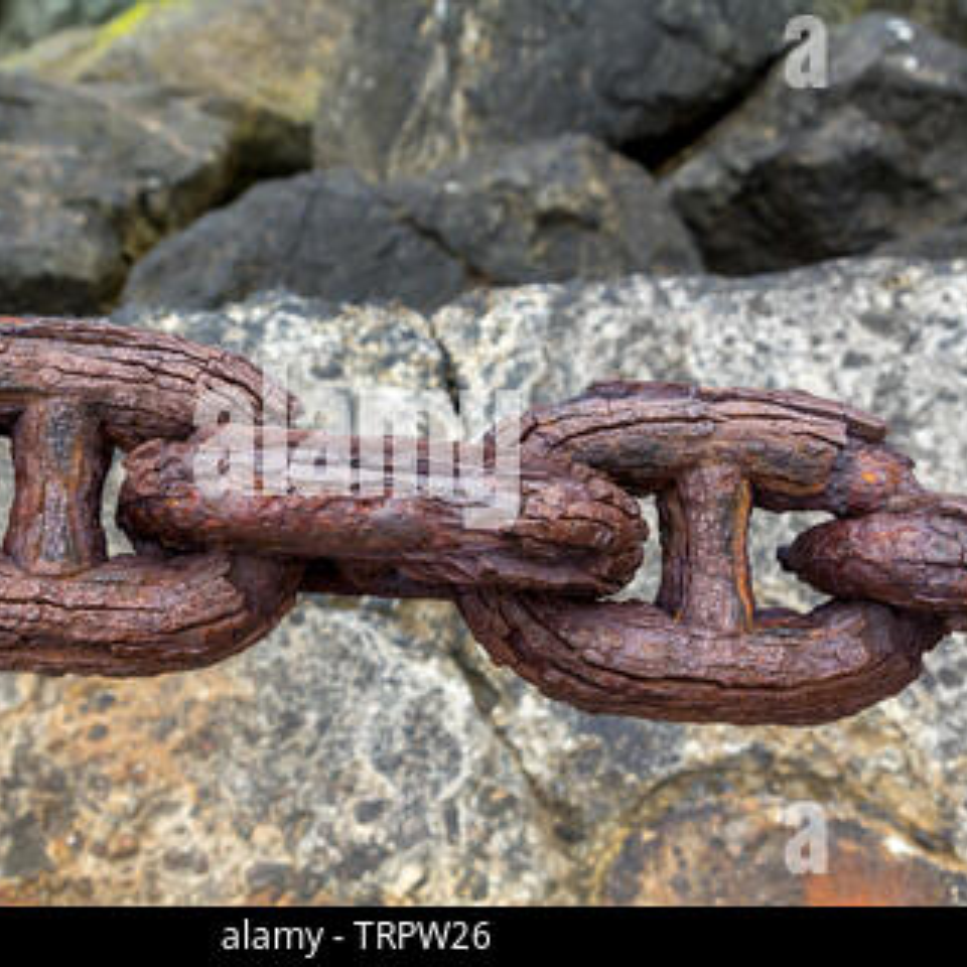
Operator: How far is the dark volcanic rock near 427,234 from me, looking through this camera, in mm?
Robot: I'd say 1711 mm.
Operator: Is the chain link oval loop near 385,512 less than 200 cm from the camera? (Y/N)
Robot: Y
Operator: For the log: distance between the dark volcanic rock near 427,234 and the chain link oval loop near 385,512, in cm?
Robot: They're about 76.3 cm apart.
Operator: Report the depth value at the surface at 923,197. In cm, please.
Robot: Depth: 188.0 cm.
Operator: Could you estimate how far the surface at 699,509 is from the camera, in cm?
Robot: It's about 104.6 cm away.
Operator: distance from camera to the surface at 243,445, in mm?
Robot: Approximately 1002 mm.
